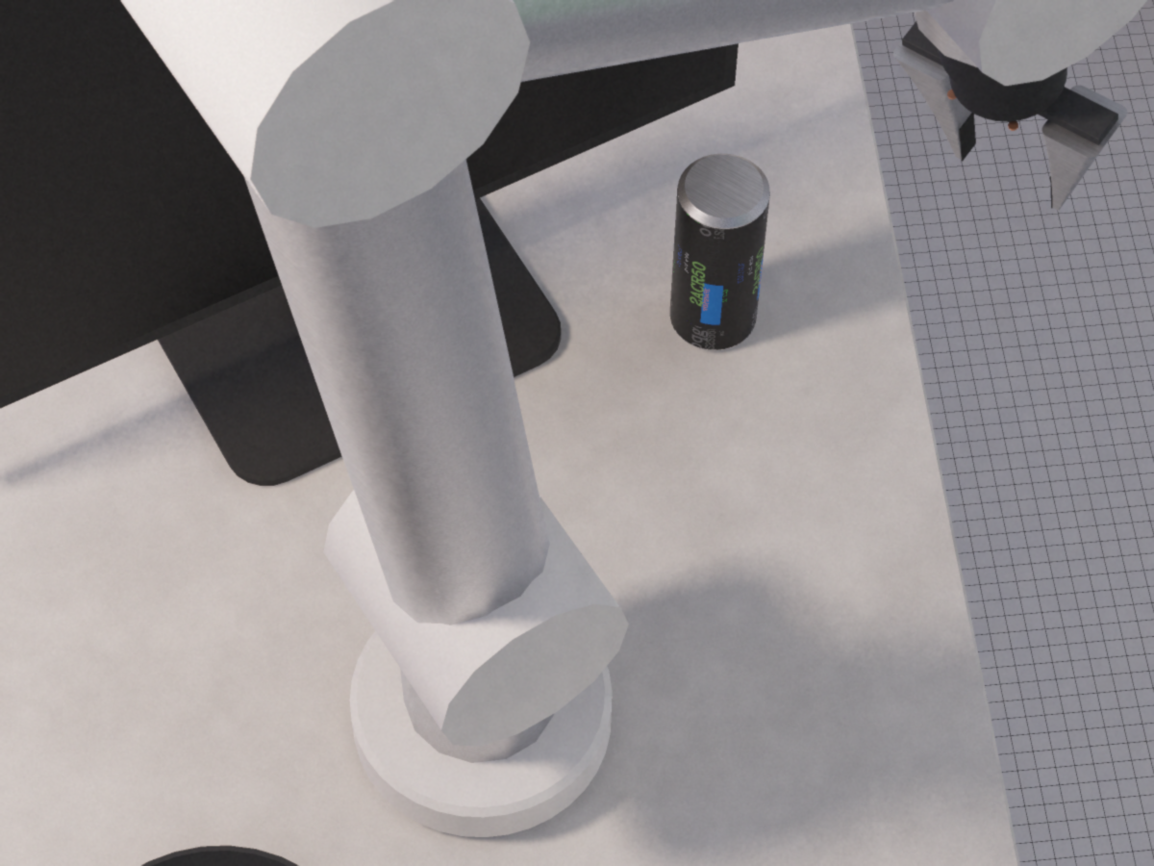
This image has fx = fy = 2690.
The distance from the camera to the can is 1.5 m.
